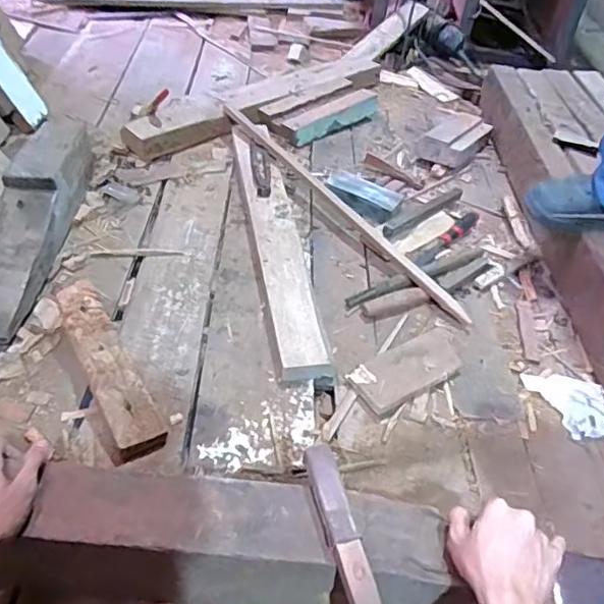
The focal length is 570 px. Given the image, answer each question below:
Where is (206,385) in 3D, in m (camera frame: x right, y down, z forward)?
(-0.150, 0.130, 0.887)

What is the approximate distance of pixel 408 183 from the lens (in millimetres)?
1349

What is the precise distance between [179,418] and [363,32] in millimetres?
1615

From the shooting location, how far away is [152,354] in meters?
0.916

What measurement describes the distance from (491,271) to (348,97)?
0.697 metres

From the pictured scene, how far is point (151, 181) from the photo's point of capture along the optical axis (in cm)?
130.3

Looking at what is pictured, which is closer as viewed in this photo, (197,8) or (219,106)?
(219,106)

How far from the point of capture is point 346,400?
875 millimetres

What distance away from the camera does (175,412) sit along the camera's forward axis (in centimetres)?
84.6

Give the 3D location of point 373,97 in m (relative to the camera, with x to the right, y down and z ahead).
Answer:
(0.195, -0.561, 1.547)

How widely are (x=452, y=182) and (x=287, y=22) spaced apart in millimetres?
1042

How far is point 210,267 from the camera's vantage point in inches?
42.79

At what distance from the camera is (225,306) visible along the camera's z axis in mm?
1020

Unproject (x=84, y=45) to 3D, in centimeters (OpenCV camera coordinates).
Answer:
(-68.6, -80.8, 177.9)

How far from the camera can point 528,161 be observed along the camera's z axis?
1.338 meters

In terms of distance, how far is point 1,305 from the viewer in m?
0.924

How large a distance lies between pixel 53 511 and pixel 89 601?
0.491 feet

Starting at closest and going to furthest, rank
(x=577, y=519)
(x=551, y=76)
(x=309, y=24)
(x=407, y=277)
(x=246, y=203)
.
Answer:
(x=577, y=519), (x=407, y=277), (x=246, y=203), (x=551, y=76), (x=309, y=24)

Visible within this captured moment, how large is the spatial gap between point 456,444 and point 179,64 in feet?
4.898

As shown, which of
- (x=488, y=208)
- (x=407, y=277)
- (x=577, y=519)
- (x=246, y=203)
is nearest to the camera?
(x=577, y=519)

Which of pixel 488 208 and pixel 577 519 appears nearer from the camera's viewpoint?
pixel 577 519

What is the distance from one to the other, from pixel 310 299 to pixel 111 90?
1.071m

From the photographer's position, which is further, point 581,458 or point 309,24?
point 309,24
